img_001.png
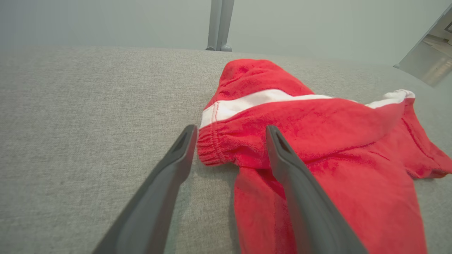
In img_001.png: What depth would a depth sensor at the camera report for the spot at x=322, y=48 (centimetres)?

66.5

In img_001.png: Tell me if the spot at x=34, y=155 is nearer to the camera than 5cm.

no

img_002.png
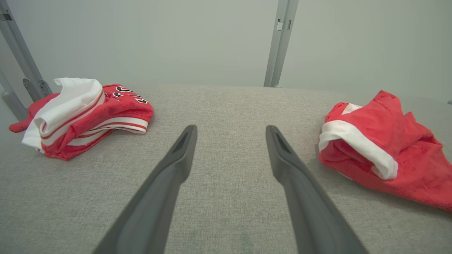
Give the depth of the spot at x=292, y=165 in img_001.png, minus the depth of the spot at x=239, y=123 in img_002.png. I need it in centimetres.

-20.0

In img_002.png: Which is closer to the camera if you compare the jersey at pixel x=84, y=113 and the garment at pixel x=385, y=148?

garment

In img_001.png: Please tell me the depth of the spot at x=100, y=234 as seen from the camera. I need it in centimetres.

9.1

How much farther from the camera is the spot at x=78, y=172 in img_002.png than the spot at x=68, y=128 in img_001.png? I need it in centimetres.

6.2

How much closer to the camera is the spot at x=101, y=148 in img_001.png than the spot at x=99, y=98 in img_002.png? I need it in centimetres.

11.4

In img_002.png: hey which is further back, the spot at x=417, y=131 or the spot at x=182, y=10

spot at x=182, y=10

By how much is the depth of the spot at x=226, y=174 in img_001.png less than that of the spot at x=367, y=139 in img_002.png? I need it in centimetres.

3.7

